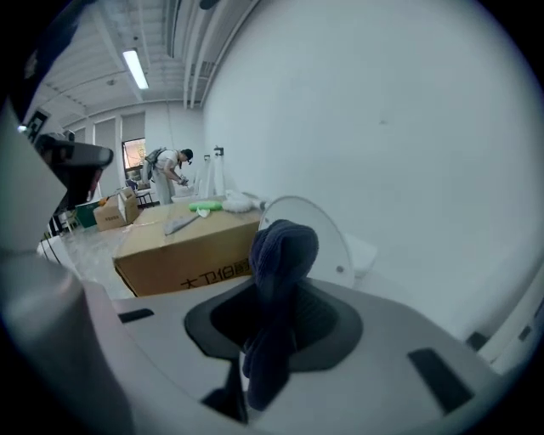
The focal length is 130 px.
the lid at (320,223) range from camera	23.4 centimetres
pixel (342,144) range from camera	36.9 centimetres
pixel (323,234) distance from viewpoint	23.4 centimetres
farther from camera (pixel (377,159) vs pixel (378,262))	pixel (378,262)
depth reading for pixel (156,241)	38.5 centimetres
